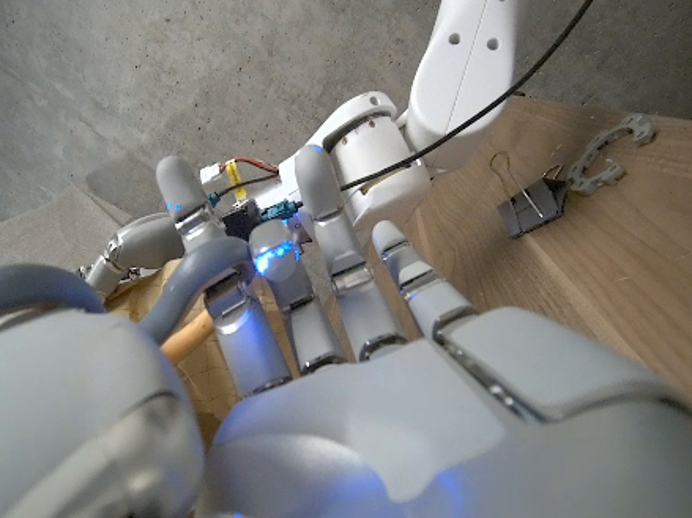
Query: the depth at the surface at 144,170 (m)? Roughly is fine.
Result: Roughly 1.01 meters.
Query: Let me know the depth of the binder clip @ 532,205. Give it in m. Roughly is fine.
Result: The binder clip @ 532,205 sits about 0.35 meters away.
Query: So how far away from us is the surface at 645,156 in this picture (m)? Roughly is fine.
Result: Roughly 0.29 meters.
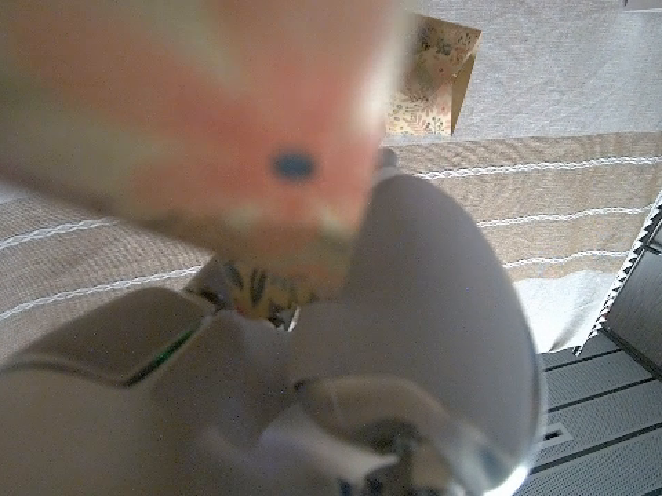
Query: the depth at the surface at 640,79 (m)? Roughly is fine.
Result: Roughly 0.54 meters.
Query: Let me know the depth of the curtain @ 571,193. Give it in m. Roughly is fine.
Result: The curtain @ 571,193 sits about 0.63 meters away.
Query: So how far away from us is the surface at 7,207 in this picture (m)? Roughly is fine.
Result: Roughly 0.48 meters.
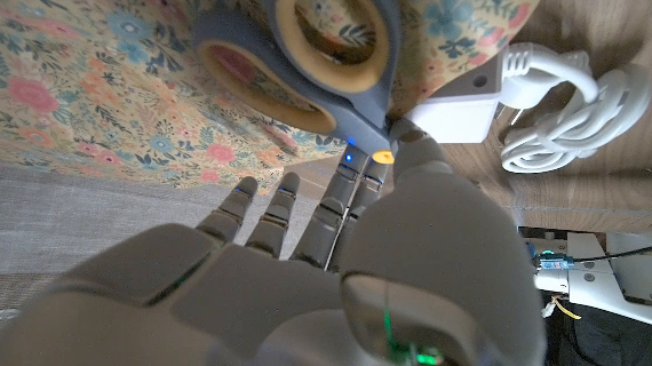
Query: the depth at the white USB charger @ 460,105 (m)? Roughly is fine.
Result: Roughly 0.13 meters.
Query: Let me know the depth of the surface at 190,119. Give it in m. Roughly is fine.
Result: The surface at 190,119 sits about 0.22 meters away.
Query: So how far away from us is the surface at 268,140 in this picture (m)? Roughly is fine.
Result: Roughly 0.22 meters.
